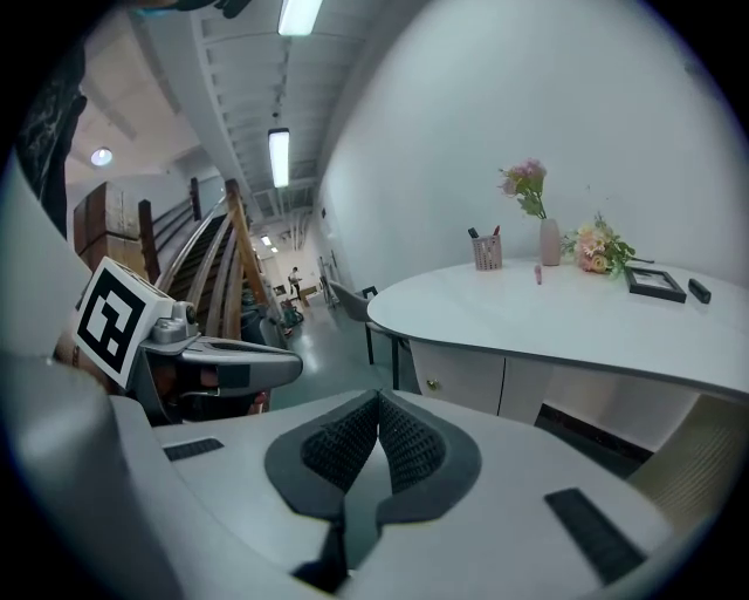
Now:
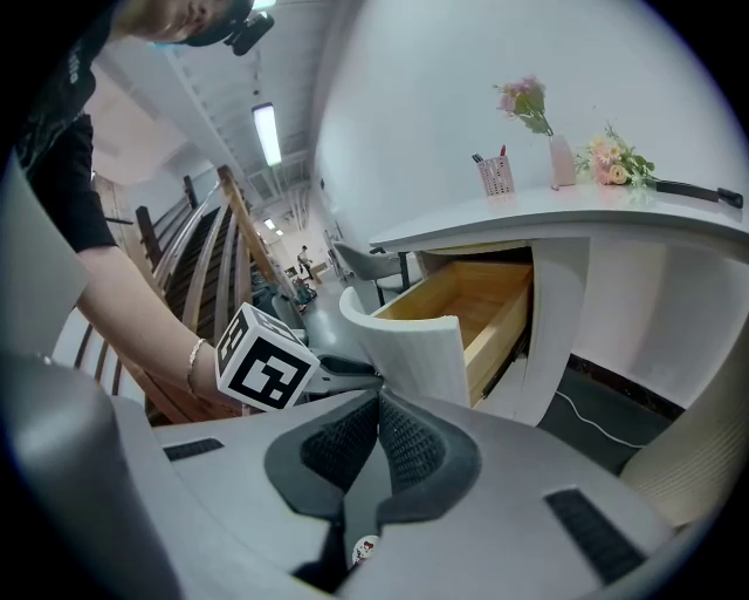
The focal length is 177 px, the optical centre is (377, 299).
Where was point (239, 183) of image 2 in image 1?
[243, 198]
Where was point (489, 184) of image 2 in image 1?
[480, 259]
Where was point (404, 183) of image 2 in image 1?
[402, 231]
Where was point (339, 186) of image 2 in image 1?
[340, 219]
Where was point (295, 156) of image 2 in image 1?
[302, 182]
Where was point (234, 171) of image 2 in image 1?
[241, 186]
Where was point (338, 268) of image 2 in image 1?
[328, 295]
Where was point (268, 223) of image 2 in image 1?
[265, 239]
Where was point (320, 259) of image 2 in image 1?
[310, 282]
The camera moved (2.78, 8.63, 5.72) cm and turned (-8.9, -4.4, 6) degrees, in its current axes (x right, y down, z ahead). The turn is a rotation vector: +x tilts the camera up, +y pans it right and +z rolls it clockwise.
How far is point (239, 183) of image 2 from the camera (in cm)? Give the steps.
Match in image 1: (243, 198)
Lens distortion: too large to triangulate
Estimated depth: about 225.2 cm
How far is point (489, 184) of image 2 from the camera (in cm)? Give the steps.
Match in image 1: (480, 259)
Lens distortion: too large to triangulate
Estimated depth: about 39.7 cm
